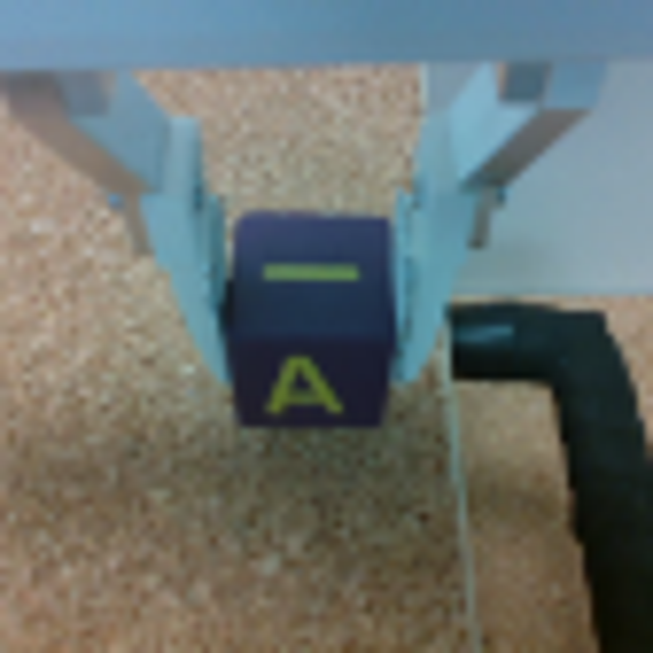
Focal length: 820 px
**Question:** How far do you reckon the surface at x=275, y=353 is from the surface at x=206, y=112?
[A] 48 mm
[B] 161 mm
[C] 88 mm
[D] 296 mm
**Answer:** [B]

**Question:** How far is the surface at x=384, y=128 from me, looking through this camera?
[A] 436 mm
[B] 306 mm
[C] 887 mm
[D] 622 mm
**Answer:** [B]

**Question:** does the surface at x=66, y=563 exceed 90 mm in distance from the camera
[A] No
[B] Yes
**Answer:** [B]

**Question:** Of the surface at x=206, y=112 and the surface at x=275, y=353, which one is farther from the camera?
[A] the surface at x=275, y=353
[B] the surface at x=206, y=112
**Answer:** [B]

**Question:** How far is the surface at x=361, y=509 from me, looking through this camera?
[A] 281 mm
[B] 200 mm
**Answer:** [B]

